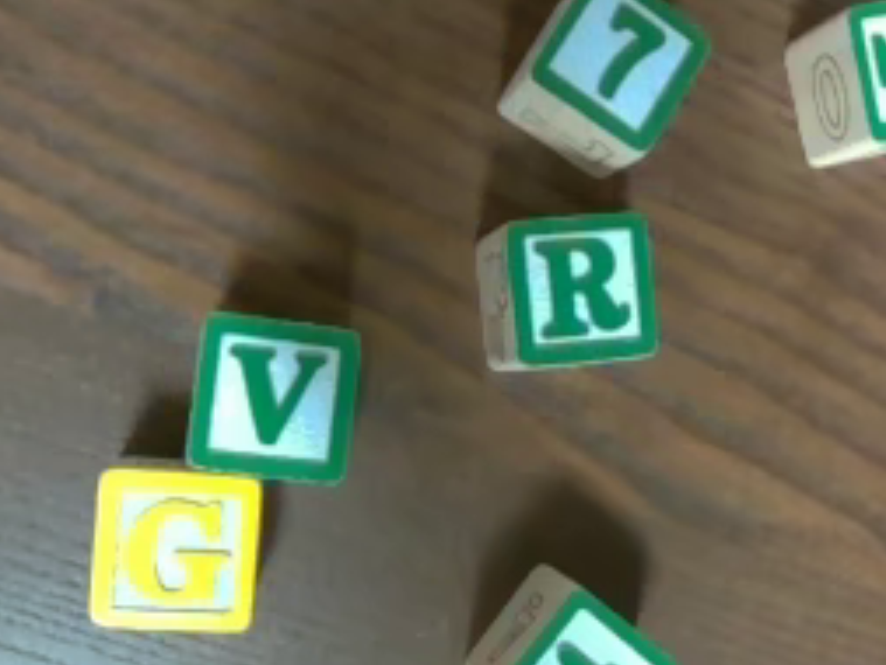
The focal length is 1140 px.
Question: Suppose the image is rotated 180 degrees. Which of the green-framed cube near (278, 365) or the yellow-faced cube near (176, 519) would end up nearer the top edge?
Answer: The yellow-faced cube.

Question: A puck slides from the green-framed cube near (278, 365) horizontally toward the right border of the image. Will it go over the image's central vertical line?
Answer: Yes.

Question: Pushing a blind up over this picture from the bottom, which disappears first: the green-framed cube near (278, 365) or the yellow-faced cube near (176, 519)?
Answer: The yellow-faced cube.

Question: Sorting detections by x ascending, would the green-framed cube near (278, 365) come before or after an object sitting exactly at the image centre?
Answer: Before.

